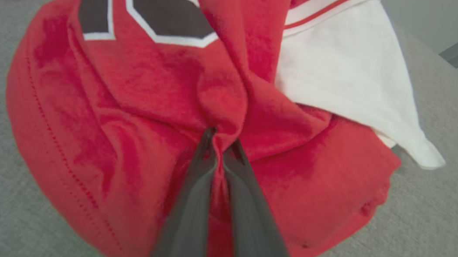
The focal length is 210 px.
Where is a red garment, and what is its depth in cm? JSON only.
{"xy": [122, 84], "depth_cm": 9.1}
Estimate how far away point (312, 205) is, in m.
0.091
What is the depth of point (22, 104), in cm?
10.0
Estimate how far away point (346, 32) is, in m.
0.140
